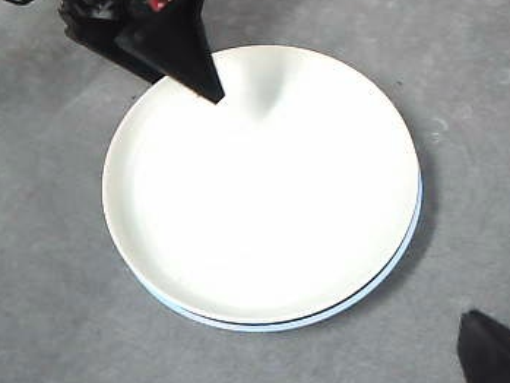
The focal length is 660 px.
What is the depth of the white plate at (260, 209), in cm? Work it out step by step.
Physical size ≈ 20.0 cm
Opposite edges: (123, 257), (402, 121)
Size in pixels = √((402 - 123)² + (257 - 121)²) = 310 px
Depth = focal length × physical size / size in pixels = 660 × 20.0 / 310 = 42.6 cm
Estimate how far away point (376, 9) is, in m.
0.525
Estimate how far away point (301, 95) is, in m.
0.478
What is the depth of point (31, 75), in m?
0.549
